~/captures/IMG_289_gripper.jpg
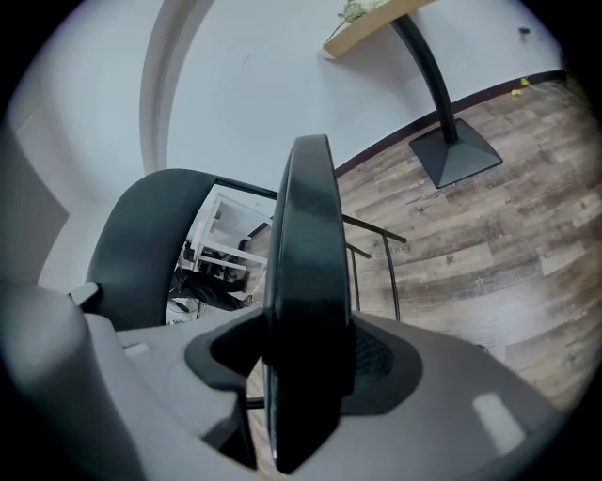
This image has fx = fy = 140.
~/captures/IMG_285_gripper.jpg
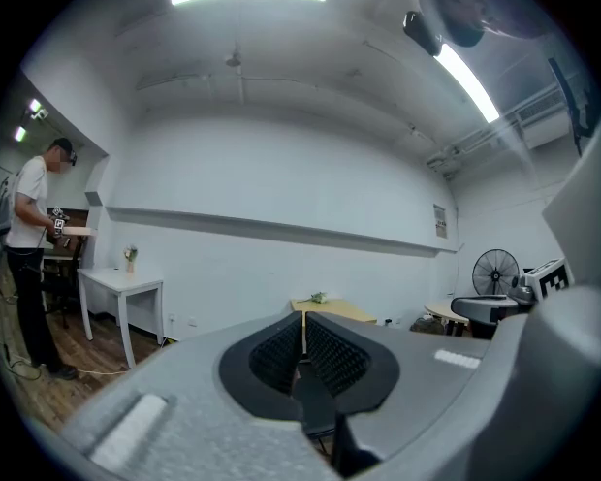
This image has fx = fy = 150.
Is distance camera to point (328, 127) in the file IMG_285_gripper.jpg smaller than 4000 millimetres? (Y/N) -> Y
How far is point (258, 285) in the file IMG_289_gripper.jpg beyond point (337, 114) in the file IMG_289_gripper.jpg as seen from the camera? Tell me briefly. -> Roughly 928 millimetres farther from the camera.
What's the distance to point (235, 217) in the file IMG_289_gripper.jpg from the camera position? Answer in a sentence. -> I'd estimate 1767 millimetres.
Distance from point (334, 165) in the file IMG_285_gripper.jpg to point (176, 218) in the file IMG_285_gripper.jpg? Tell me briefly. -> roughly 1891 millimetres
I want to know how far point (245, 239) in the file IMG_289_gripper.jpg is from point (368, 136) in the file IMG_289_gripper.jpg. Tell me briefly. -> 2355 millimetres
